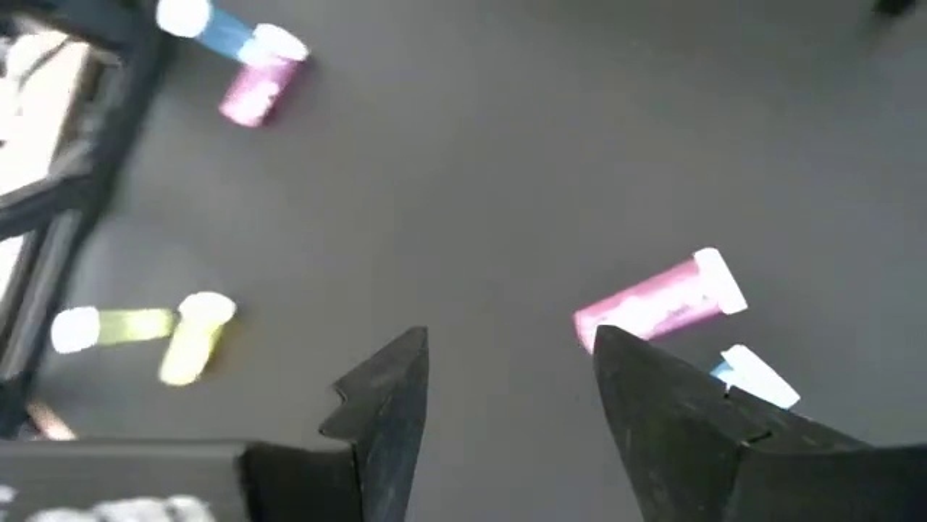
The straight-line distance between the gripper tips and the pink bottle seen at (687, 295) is 11.2 cm.
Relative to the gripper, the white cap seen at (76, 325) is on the left.
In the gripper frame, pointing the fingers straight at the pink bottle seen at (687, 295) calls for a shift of 7.9 cm to the right and 2.2 cm down.
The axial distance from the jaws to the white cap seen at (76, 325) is 17.1 cm.
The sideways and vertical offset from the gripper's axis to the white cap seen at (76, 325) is 26.4 cm to the left and 8.8 cm down.
